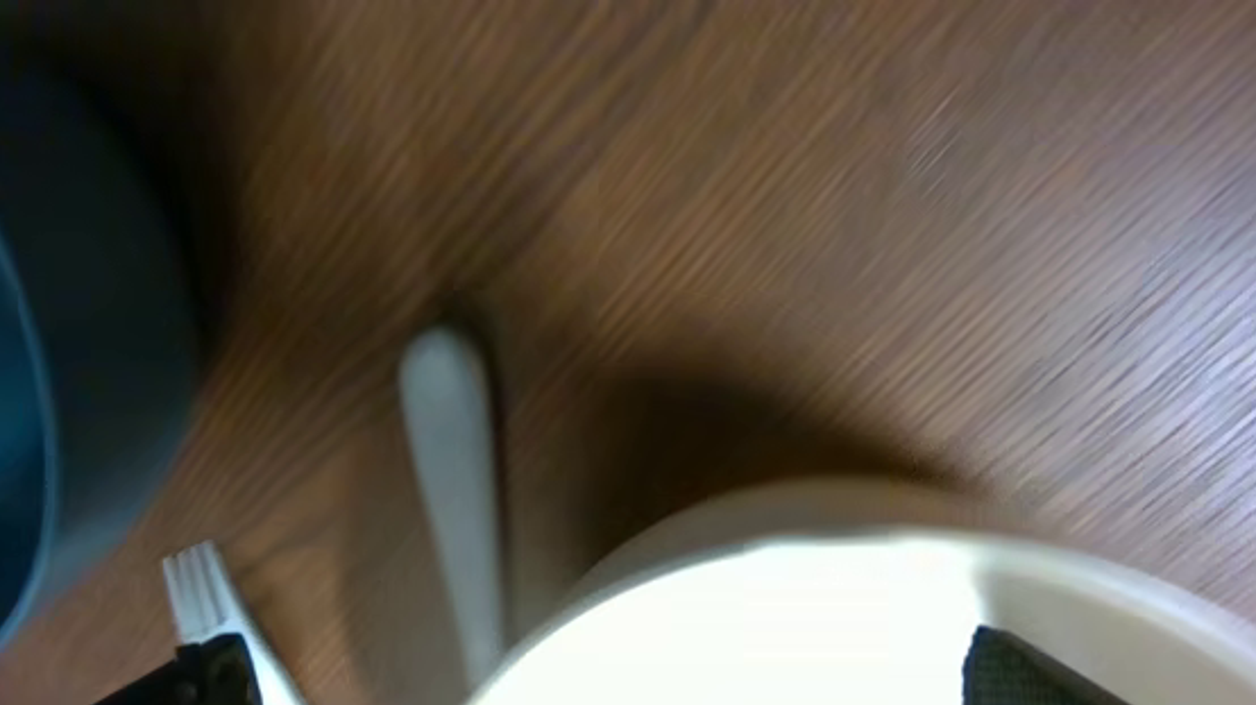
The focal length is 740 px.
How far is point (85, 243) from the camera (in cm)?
14.0
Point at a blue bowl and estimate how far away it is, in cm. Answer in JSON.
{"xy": [32, 307], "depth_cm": 12.6}
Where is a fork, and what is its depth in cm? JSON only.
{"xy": [207, 608], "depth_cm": 21.8}
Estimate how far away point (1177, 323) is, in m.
0.150
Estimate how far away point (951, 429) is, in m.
0.166
